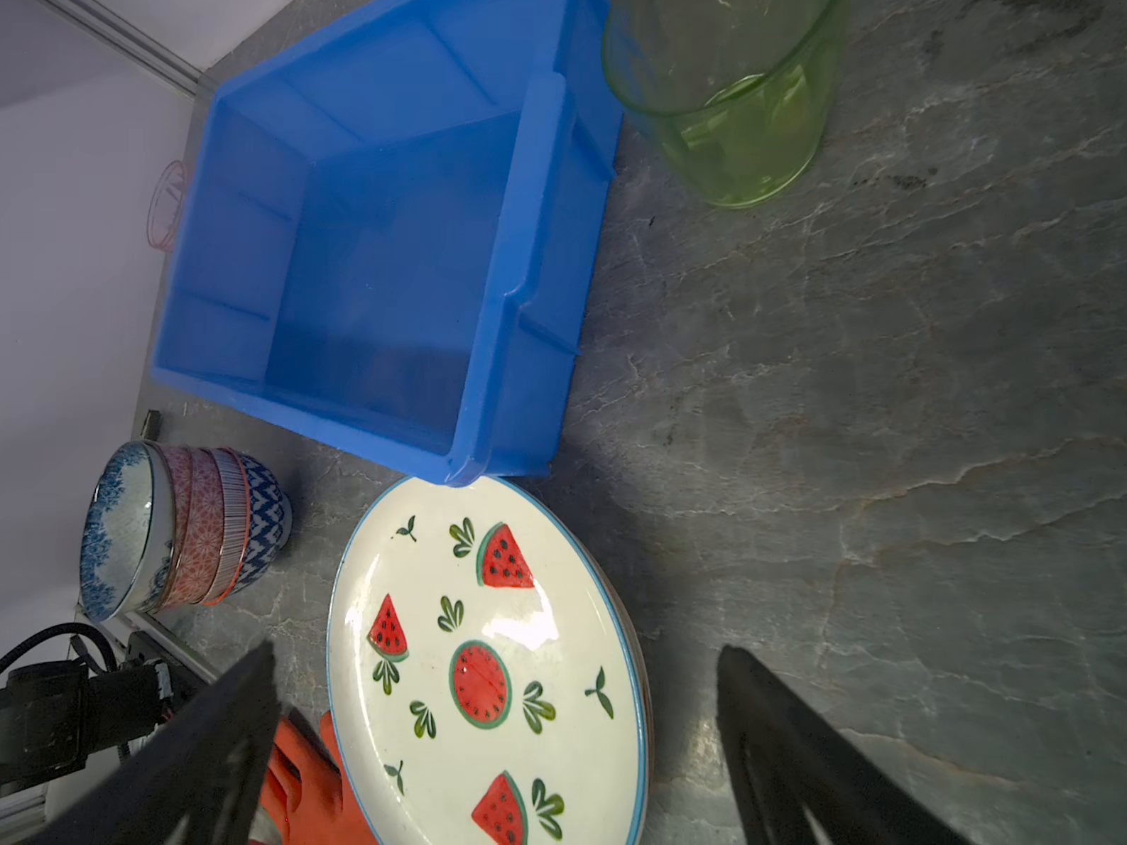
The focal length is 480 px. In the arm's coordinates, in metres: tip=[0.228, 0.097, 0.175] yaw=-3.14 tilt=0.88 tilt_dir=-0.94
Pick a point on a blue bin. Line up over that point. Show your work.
Blue bin: pixel (532, 214)
Spot straight below the gripper: (693, 579)
Offset right in the picture: about -0.026 m
Offset up in the picture: about 0.139 m
Picture right, in the arm's axes = (cos(yaw), sin(yaw)) = (cos(-3.14), sin(-3.14)) = (-1.000, -0.002)
Picture up, in the arm's axes = (-sin(yaw), cos(yaw)) = (0.002, -1.000)
Move = offset right * picture right + offset up * picture up = -0.026 * (-1.000, -0.002) + 0.139 * (0.002, -1.000) = (0.026, -0.139) m
Goal = tip + move = (0.228, 0.097) + (0.026, -0.139) = (0.254, -0.042) m
Length of the move = sqrt(0.026^2 + (-0.139)^2) = 0.141 m
Already lined up (within 0.02 m)? 0.141 >= 0.02, so no
